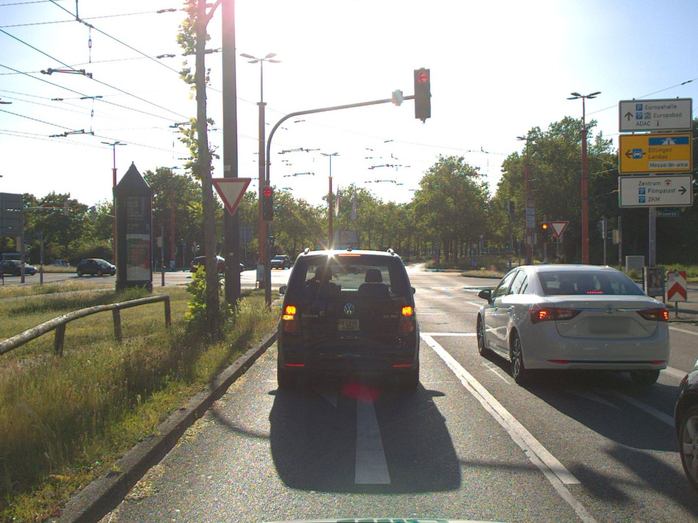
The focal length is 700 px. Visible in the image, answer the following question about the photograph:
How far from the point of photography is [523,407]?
7.45m

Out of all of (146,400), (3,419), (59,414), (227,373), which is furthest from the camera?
(227,373)

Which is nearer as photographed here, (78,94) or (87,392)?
(87,392)

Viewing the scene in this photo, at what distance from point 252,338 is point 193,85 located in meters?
4.34

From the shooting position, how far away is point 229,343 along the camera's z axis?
39.0 ft

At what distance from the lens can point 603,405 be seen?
7.52m

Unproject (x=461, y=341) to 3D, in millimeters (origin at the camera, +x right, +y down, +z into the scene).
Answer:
(2152, 1462, 13469)

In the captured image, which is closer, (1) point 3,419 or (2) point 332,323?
(1) point 3,419

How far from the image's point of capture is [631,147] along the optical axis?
22.3 meters

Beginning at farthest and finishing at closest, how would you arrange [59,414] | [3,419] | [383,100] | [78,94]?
1. [78,94]
2. [383,100]
3. [59,414]
4. [3,419]

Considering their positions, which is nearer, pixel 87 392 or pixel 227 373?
pixel 87 392

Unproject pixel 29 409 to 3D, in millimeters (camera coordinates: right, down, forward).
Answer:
(-2121, 934, 4700)

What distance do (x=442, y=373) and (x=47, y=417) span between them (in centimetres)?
547

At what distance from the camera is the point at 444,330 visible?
15.6 m

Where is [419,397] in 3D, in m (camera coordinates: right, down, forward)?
(0.79, 1.46, 7.93)

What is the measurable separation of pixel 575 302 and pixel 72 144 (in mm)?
20488

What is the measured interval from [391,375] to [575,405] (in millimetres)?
2143

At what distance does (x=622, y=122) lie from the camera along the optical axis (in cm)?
2235

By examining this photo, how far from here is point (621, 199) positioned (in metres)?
22.4

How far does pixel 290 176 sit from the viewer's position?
3334 centimetres

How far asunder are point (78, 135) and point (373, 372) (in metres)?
17.2

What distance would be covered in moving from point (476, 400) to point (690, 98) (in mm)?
18109

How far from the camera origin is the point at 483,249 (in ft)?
246
